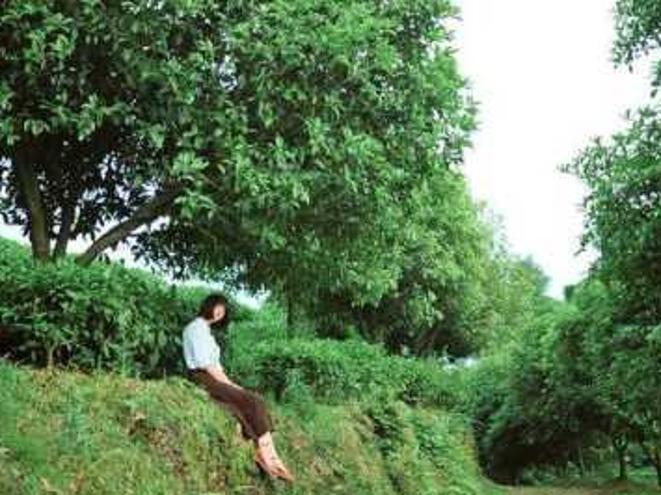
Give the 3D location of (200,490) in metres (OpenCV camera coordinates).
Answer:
(-1.60, 2.98, 9.03)

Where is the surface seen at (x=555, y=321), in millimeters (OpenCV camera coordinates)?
(9990, 3245, 32100)

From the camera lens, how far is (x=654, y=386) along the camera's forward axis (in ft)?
40.3

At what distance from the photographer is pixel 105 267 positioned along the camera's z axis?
34.2 feet

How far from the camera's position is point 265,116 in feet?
37.8

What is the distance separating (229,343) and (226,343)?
0.30 meters

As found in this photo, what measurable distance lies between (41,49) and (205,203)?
3.27m

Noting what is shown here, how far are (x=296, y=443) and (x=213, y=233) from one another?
4113 millimetres

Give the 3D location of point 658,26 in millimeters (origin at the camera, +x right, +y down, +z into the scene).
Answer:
(5031, -3390, 10921)

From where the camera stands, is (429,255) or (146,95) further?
(429,255)

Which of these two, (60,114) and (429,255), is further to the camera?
(429,255)

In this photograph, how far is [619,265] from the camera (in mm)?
10785

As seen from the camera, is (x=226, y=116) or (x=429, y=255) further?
(x=429, y=255)

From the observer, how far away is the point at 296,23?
1154 centimetres

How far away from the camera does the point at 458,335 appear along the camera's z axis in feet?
141

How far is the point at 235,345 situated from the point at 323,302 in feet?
55.1

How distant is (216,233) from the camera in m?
13.6

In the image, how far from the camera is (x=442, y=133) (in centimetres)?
1362

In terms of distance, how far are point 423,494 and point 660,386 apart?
360 inches

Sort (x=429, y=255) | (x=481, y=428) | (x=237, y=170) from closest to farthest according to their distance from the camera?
(x=237, y=170)
(x=429, y=255)
(x=481, y=428)

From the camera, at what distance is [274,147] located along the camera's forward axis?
1146cm

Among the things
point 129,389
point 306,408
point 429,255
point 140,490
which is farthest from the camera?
point 429,255

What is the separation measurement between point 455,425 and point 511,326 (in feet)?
66.6
